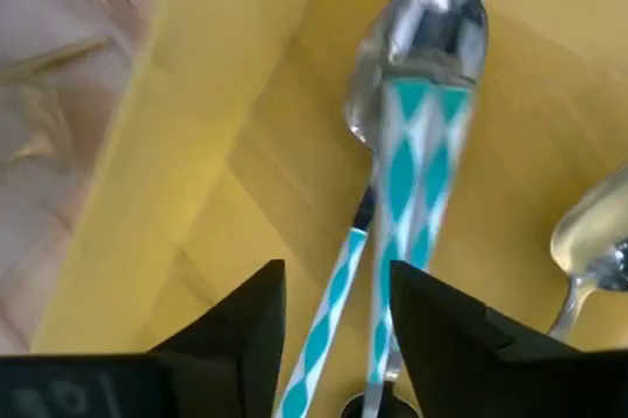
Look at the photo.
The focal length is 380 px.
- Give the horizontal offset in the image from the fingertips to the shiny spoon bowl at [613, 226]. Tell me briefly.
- Estimate: 8.6 cm to the right.
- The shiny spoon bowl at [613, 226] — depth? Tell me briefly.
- Maybe 11.7 cm.
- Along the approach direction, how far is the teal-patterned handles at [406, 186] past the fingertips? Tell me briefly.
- Something like 2.7 cm.
